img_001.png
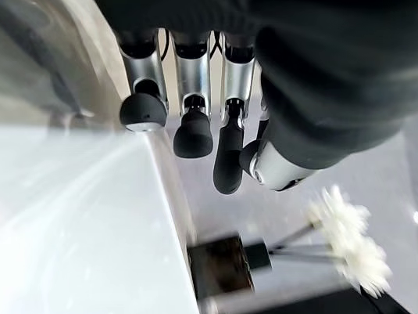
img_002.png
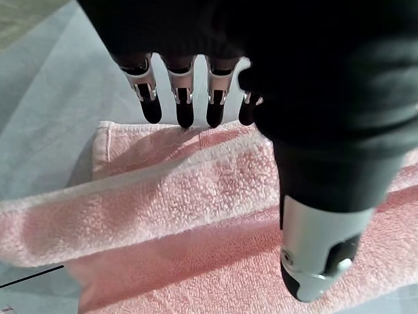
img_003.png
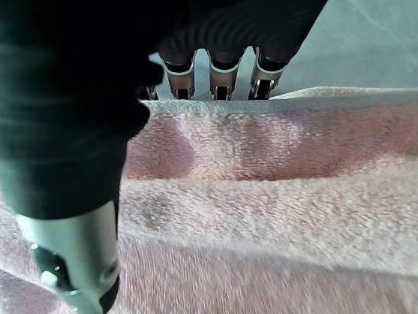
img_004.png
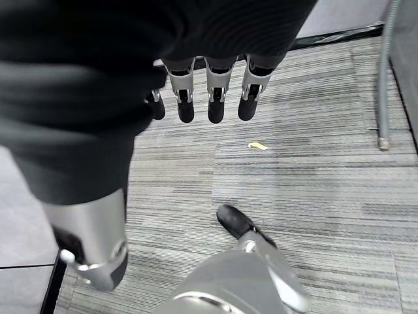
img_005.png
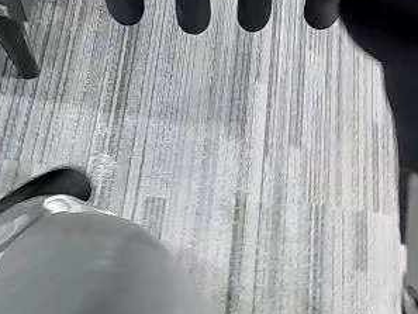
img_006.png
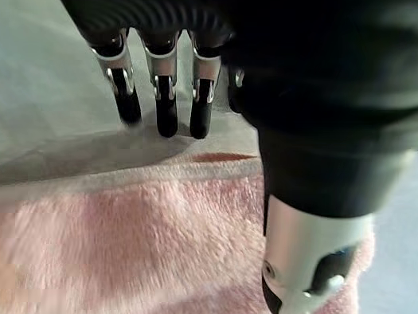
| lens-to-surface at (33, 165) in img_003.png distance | 5 cm |
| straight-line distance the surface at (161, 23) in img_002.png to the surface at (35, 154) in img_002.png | 23 cm |
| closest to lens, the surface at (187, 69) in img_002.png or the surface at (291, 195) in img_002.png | The surface at (291, 195) in img_002.png |
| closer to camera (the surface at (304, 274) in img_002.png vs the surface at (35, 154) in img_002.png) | The surface at (304, 274) in img_002.png |
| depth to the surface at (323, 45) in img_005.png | 74 cm |
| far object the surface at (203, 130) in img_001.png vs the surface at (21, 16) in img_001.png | The surface at (203, 130) in img_001.png |
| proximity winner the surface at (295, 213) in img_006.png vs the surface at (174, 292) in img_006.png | The surface at (295, 213) in img_006.png |
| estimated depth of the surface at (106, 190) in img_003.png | 6 cm |
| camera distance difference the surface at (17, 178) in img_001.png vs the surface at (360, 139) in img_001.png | 4 cm |
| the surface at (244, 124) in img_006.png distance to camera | 17 cm |
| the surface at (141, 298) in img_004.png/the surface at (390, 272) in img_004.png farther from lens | The surface at (141, 298) in img_004.png |
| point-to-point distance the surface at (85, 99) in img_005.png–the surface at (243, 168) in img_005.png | 25 cm |
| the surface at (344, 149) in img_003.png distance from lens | 11 cm |
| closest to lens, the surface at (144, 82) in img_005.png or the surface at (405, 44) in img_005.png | The surface at (405, 44) in img_005.png |
